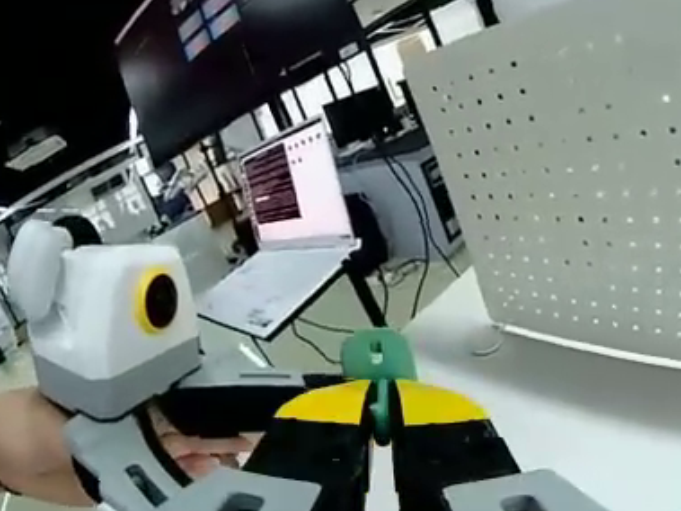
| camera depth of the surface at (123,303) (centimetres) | 12.5 |
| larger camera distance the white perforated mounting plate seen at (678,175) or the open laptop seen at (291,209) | open laptop |
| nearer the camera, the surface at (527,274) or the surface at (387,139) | surface at (527,274) |
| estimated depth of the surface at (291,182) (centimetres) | 76.8 |
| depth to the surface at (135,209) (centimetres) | 497.4 |
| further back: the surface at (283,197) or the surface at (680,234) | surface at (283,197) |
